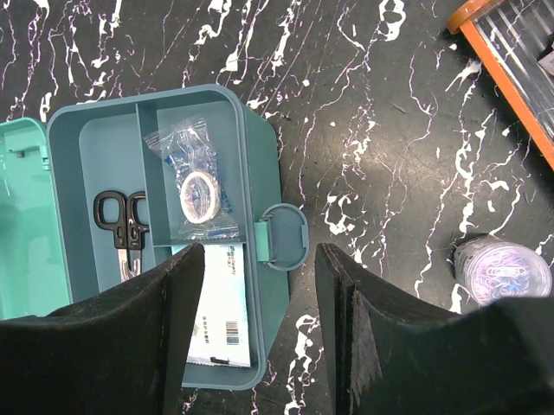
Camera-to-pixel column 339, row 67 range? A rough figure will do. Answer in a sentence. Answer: The depth is 33cm.
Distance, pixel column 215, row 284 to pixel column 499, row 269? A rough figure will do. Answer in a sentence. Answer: I'd say 22cm.
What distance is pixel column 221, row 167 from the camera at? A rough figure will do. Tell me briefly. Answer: Somewhere near 25cm.
